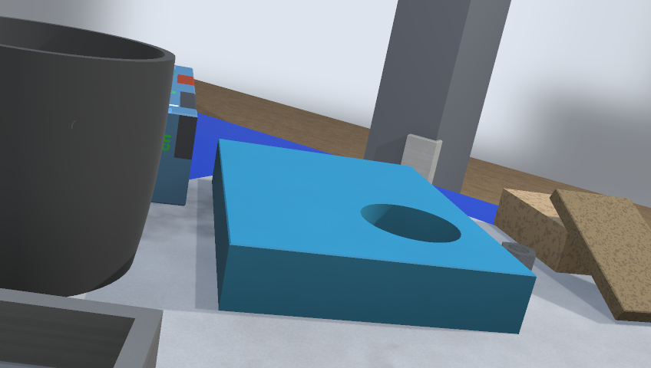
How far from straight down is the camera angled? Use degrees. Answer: 74 deg.
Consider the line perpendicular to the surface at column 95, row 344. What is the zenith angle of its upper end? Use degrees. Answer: 90 deg.
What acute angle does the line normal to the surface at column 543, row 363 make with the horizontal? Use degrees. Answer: 90 deg.
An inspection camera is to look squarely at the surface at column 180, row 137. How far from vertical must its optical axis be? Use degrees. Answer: 90 deg.
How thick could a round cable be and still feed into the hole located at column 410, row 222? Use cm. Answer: 4cm.
